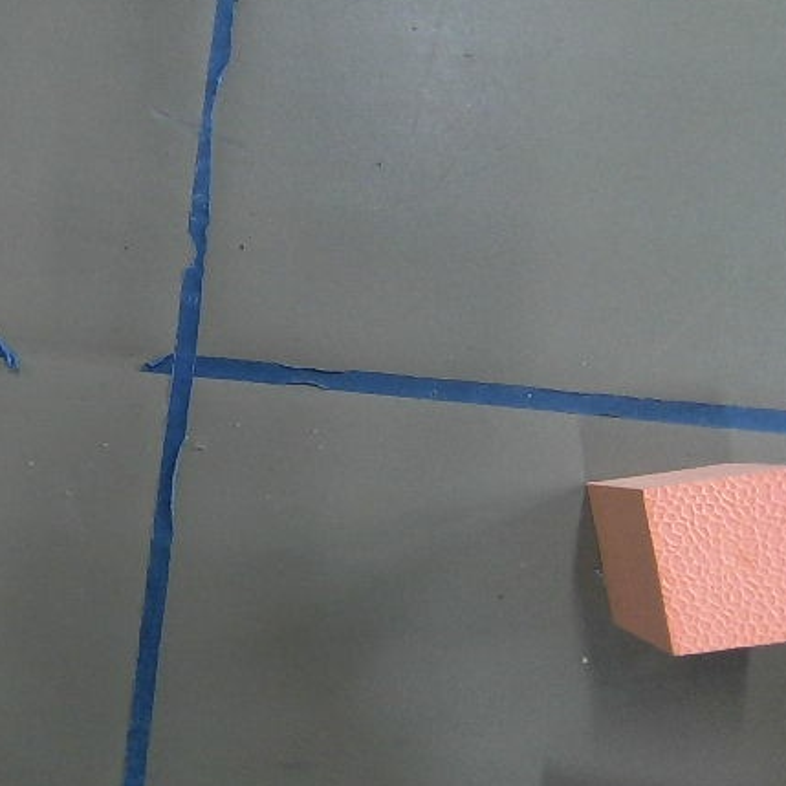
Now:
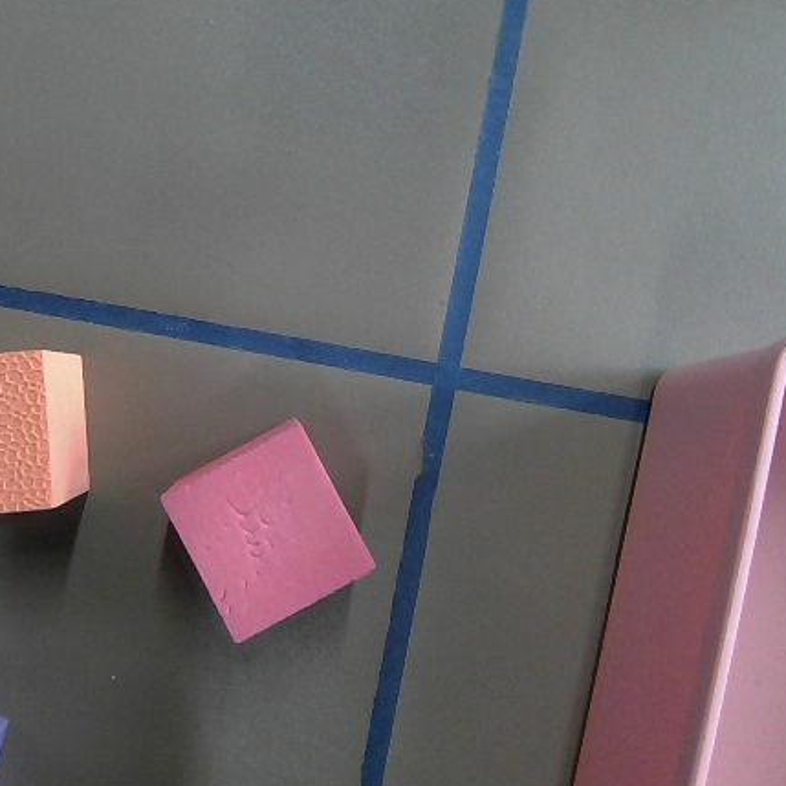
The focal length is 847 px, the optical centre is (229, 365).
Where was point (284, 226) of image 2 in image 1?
out of view
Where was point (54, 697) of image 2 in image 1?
out of view
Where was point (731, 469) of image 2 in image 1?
out of view
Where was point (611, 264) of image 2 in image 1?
out of view
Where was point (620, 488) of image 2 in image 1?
out of view
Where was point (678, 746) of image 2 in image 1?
out of view
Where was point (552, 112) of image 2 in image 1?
out of view
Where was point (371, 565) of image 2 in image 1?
out of view
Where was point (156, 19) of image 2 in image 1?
[761, 119]
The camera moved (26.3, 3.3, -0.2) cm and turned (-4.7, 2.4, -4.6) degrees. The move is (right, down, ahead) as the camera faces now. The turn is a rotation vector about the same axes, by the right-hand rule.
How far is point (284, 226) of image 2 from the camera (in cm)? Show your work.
In image 1: out of view, so can't triangulate
Estimated depth ~ 37.4 cm
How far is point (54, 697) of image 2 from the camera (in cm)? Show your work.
In image 1: out of view, so can't triangulate
Estimated depth ~ 37.7 cm
